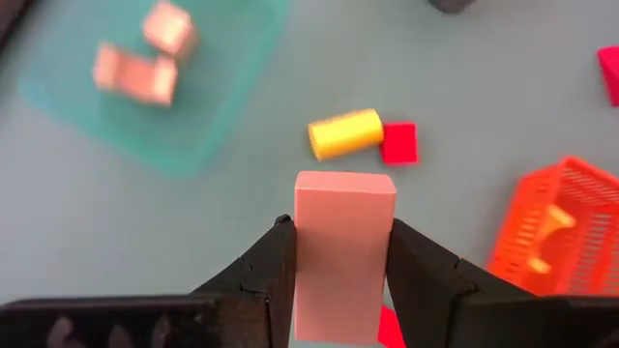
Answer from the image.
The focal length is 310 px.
distance from the spot at <280, 238> to the spot at <55, 143>? Report lengths in millimetres.
about 280 mm
camera to the spot at <55, 143> distance pls
Report lengths in millimetres.
about 266 mm
Give me the depth of the spot at <226, 192>. Report lengths in millimetres.
about 283 mm
